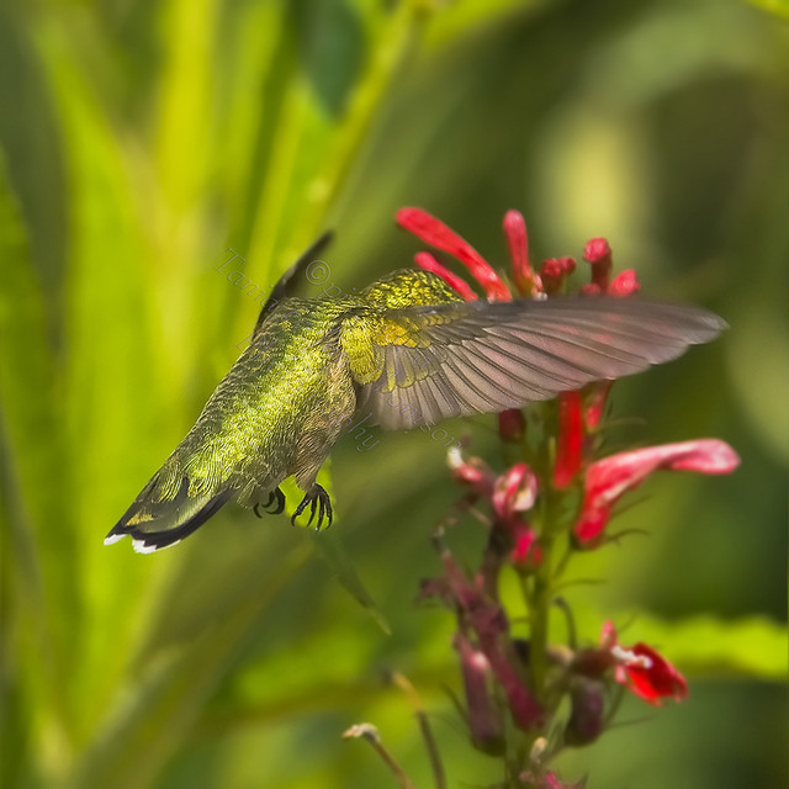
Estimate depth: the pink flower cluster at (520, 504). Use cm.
24.4 centimetres

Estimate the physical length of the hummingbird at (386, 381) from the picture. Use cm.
8.3 centimetres

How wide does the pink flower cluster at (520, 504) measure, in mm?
38 millimetres

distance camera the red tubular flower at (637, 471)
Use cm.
25.7 centimetres

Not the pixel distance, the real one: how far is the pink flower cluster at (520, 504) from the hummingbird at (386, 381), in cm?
2.6 centimetres

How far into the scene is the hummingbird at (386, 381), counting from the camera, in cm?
25.7 centimetres

